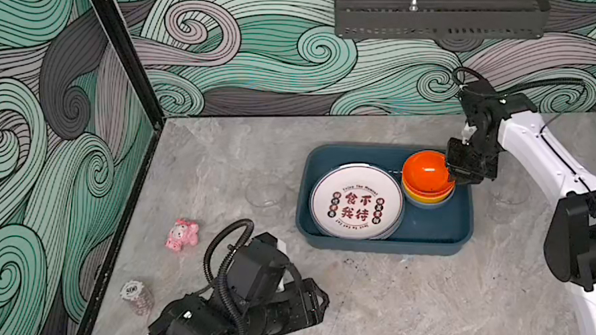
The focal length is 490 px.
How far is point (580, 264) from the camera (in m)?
0.635
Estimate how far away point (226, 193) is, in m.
1.096
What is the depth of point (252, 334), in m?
0.616
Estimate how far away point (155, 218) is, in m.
1.051
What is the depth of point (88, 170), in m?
0.989
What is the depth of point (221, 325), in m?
0.535
